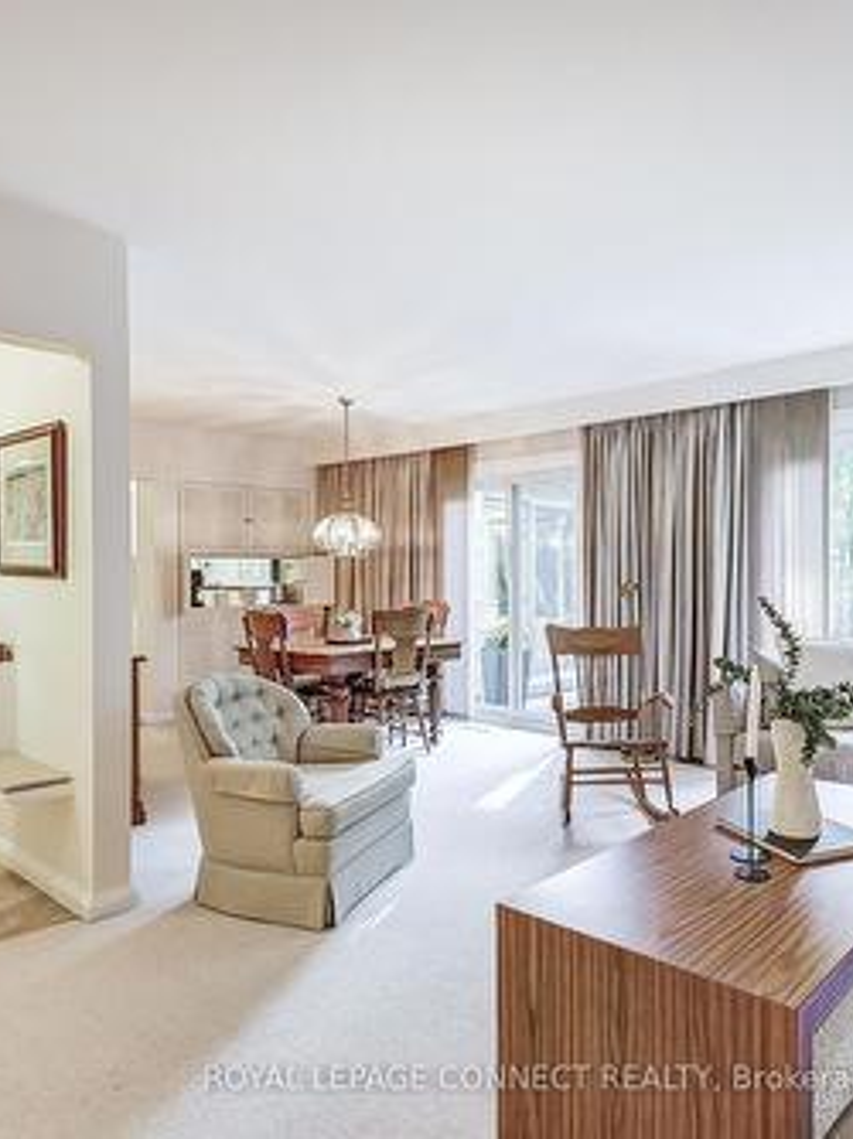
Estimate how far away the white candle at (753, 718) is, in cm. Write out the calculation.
Endpoints: (756, 662), (751, 759)
Actual size ≈ 25.0 cm
Size in pixels = √((756 - 751)² + (759 - 662)²) = 97 px
Focal length ≈ 790 px
Distance from the camera = focal length × actual size / size in pixels = 790 × 25.0 / 97 = 203.6 cm
